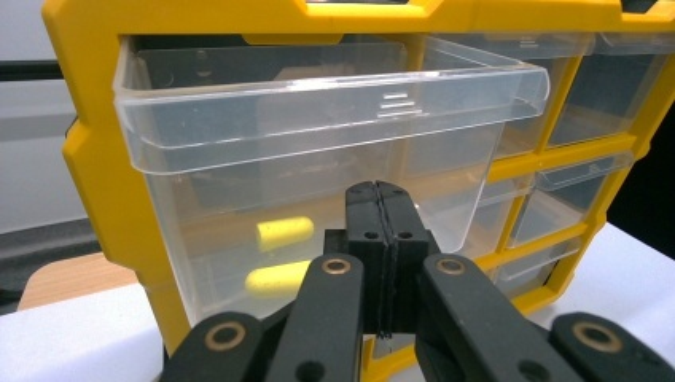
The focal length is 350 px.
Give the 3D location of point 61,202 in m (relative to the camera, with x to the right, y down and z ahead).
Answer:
(-0.994, 0.042, 1.230)

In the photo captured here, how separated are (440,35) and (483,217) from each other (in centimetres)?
15.6

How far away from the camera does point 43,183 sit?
3.834 feet

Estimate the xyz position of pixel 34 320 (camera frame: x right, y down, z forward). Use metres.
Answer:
(-0.307, 0.131, 0.347)

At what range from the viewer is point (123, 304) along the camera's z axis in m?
0.37

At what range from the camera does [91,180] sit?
0.12 metres

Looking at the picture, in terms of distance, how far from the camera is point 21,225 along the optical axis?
1217mm

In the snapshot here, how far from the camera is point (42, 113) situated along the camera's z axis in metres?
1.08

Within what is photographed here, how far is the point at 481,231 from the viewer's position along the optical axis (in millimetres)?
275

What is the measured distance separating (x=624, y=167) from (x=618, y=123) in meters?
0.05

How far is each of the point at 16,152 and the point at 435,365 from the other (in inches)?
57.89

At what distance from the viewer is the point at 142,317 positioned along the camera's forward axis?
35.7 cm

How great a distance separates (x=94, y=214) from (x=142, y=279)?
0.125ft

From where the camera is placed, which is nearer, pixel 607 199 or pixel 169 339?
pixel 169 339

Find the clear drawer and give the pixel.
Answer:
(319,104)

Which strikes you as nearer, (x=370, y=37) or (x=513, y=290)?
(x=370, y=37)

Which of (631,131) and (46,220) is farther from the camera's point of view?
(46,220)

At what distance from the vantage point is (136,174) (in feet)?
0.40
